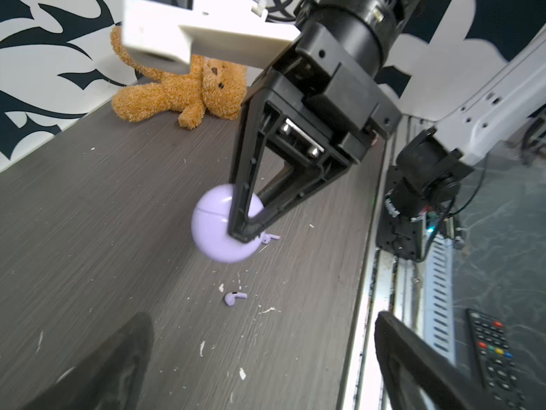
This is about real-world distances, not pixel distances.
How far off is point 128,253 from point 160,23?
0.36m

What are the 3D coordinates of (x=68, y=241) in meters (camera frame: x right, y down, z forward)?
(-0.345, 0.057, 0.367)

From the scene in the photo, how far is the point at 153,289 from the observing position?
1.109ft

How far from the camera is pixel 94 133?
51.0 cm

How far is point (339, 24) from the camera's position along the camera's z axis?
4.90 inches

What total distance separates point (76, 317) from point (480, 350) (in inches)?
21.39

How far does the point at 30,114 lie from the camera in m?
0.47

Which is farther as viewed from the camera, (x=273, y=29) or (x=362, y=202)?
(x=362, y=202)

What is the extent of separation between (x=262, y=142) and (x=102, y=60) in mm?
722

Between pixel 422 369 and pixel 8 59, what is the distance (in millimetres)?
736

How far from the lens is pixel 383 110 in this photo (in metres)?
0.11

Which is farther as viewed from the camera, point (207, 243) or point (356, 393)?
point (356, 393)

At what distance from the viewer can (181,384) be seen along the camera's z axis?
0.930ft

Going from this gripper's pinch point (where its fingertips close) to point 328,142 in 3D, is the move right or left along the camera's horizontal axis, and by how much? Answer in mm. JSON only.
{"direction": "right", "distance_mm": 37}

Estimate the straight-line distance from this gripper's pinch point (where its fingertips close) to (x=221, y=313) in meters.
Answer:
0.26

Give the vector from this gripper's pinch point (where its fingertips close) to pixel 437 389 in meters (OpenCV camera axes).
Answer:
(0.051, 0.000, -0.029)

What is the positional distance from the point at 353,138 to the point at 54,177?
57.7cm

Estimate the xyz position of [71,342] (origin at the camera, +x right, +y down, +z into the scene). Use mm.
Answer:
(-267, 169, 294)

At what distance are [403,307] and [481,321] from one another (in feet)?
0.33

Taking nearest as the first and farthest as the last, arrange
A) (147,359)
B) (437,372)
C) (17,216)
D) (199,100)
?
(437,372) → (147,359) → (17,216) → (199,100)

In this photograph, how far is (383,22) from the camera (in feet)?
0.42

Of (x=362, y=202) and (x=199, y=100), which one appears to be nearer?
(x=362, y=202)

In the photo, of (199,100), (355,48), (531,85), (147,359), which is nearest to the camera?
(147,359)

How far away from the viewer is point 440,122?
0.34 meters

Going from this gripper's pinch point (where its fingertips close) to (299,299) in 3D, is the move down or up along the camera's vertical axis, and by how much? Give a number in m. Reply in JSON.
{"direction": "down", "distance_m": 0.084}

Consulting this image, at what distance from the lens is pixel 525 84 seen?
0.27 meters

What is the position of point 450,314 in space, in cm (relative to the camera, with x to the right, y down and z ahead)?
(25.8, 14.9, 35.6)
